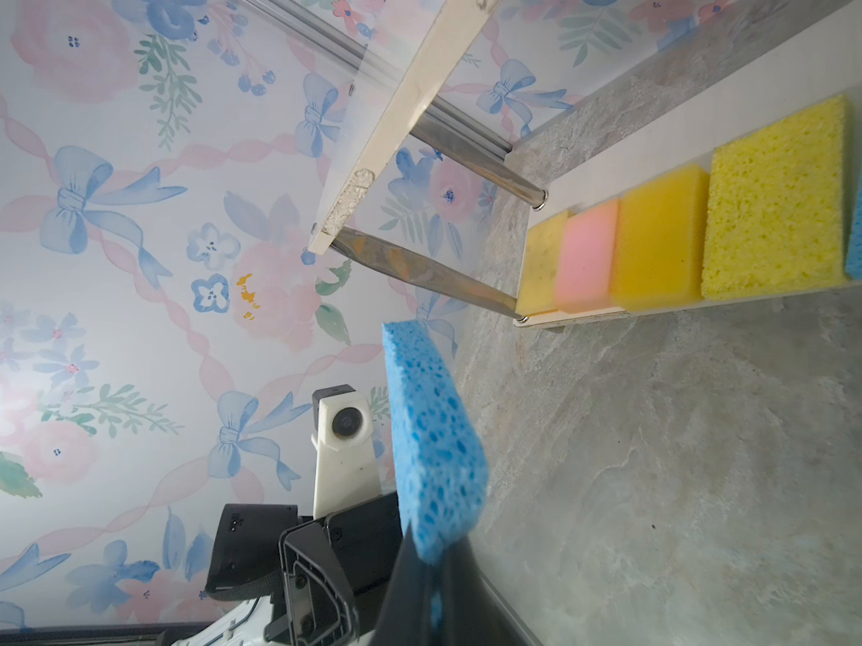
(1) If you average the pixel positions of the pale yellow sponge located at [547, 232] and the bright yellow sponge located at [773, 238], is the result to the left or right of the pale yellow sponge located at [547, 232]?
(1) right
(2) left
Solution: 1
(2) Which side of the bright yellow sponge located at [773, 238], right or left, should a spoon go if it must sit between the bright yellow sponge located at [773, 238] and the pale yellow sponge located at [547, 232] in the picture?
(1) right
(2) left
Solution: 2
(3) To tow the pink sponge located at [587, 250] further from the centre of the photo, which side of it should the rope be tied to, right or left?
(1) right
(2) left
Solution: 1
